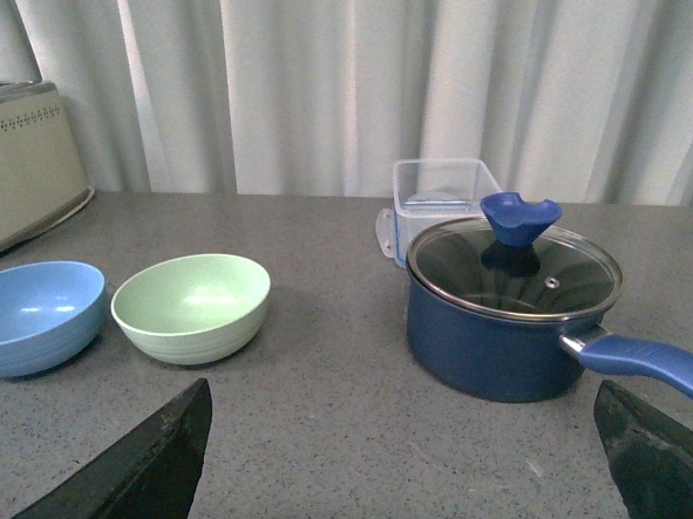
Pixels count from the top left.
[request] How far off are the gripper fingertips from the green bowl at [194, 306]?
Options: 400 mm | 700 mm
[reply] 400 mm
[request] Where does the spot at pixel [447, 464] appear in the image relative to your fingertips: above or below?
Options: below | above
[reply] below
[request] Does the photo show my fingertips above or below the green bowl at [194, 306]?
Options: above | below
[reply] below
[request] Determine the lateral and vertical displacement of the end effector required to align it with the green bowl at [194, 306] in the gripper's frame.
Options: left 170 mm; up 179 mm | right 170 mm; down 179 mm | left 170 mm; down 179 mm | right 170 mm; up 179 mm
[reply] left 170 mm; down 179 mm
